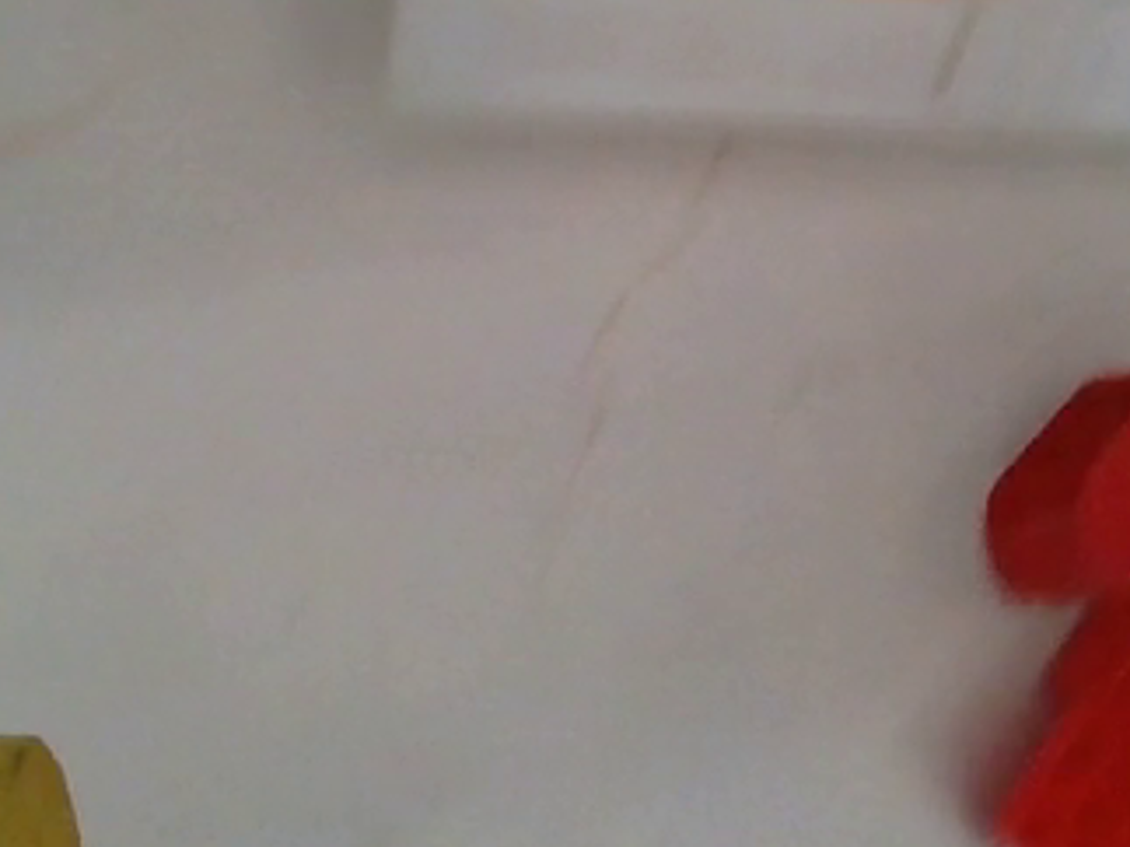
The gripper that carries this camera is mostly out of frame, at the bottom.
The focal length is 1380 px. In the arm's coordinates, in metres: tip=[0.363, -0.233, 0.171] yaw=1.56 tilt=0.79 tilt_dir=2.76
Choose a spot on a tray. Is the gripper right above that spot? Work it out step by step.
Tray: at (666, 61)
Going straight down, the gripper lands at: (309, 739)
Error right in the picture ≈ 0.050 m
Error up in the picture ≈ 0.113 m
Picture right, in the arm's axes = (cos(yaw), sin(yaw)) = (cos(1.56), sin(1.56)) = (0.011, 1.000)
Picture up, in the arm's axes = (-sin(yaw), cos(yaw)) = (-1.000, 0.011)
Move = error right × picture right + error up × picture up = 0.050 × (0.011, 1.000) + 0.113 × (-1.000, 0.011) = (-0.112, 0.051) m
New position = tip + move = (0.363, -0.233) + (-0.112, 0.051) = (0.251, -0.182) m
Distance to move = √((-0.112)² + 0.051²) = 0.123 m
Lined up (within 0.02 m)? 0.123 ≥ 0.02, so no
